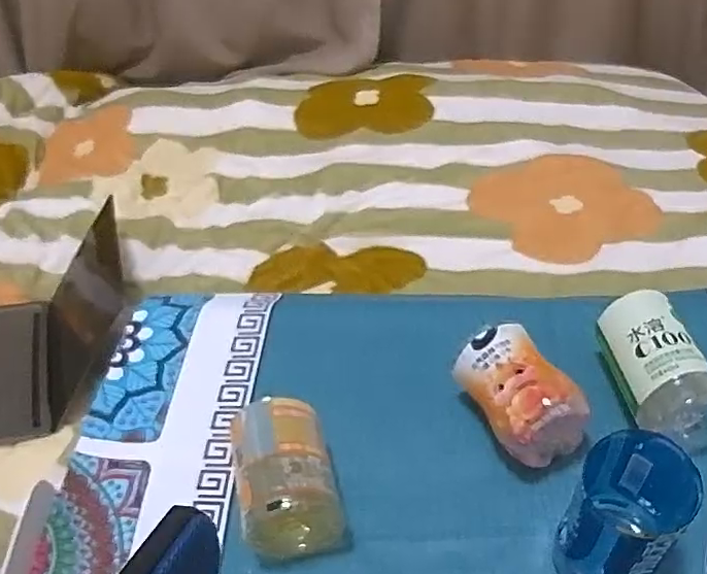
is pixel (432, 5) behind pixel (24, 560) depth-wise
Format: JSON
Answer:
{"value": true}
is pixel (215, 13) behind pixel (73, 157) depth-wise
Format: JSON
Answer:
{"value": true}
From this vantage point, how far off is pixel (476, 73) (feet)? Format: JSON
Answer:
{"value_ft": 4.2}
I'd like to know the distance between pixel (24, 560) and pixel (180, 94). I need it in feet. Format: JSON
Answer:
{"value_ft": 3.7}
